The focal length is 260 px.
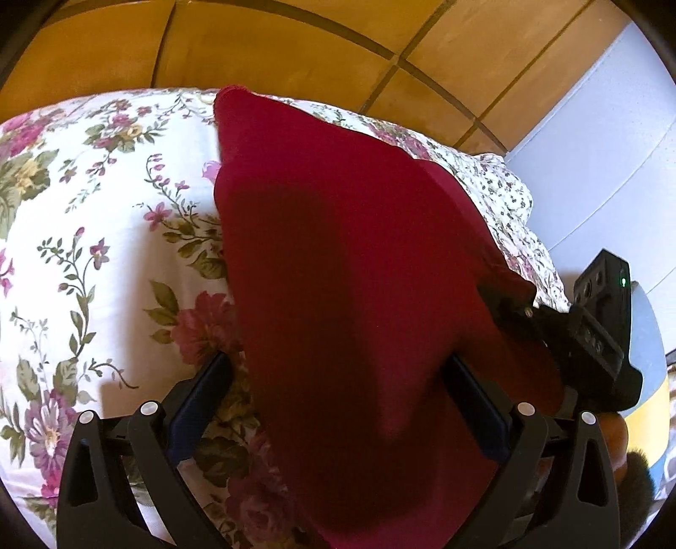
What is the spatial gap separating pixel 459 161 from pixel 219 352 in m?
0.695

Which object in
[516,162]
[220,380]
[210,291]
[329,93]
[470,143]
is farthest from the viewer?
[516,162]

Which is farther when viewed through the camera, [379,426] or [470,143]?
[470,143]

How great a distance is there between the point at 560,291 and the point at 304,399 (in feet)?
2.701

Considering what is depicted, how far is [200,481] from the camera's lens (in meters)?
0.072

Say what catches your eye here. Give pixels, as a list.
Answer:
- floral bedspread (106, 237)
- pale wall (599, 178)
- dark red garment (338, 261)
- wooden panelled wall (296, 46)

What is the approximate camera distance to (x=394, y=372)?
4.05 inches

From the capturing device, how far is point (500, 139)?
712 mm

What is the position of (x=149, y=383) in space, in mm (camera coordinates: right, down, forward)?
(-81, 43, 83)

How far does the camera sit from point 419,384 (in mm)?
105

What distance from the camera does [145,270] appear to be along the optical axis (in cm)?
10.6

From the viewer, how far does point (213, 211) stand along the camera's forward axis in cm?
14.4

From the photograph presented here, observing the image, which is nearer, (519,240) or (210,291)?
(210,291)

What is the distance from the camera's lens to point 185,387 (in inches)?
2.99

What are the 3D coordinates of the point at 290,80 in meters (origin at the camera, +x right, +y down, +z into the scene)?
(-0.078, -0.327, 0.323)

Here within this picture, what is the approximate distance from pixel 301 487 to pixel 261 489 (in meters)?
0.017

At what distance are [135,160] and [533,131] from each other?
1.235 metres

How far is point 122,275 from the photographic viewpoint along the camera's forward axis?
98mm
